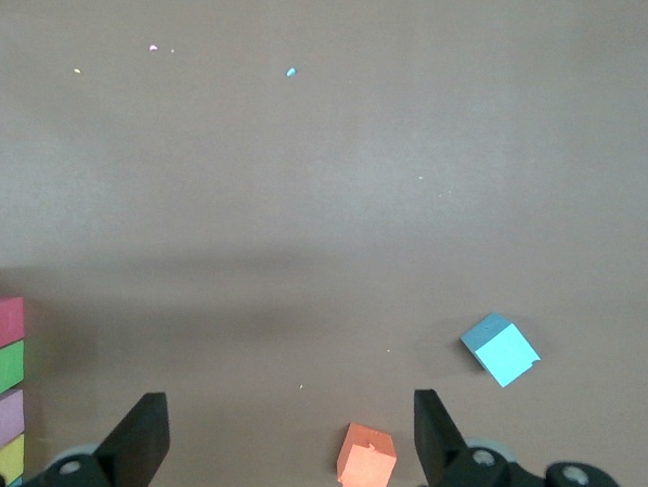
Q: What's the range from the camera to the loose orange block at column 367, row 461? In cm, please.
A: 53 centimeters.
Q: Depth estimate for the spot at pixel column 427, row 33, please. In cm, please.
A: 54 centimeters.
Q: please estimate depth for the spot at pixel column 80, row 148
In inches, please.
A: 22 inches.
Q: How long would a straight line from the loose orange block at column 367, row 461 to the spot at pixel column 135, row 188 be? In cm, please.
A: 47 centimeters.
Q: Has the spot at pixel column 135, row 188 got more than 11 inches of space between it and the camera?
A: Yes.
